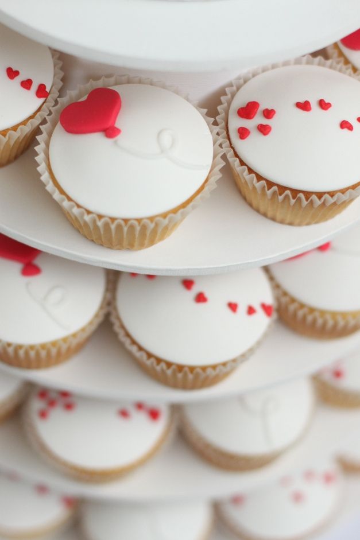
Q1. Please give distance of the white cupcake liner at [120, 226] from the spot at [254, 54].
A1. 8.7 centimeters

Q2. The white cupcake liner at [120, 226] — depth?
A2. 38.8 centimeters

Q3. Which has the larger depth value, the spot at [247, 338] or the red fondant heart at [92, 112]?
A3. the spot at [247, 338]

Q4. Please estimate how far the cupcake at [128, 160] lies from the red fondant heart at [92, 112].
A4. 2.4 centimeters

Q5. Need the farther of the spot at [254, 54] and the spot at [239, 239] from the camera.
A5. the spot at [239, 239]

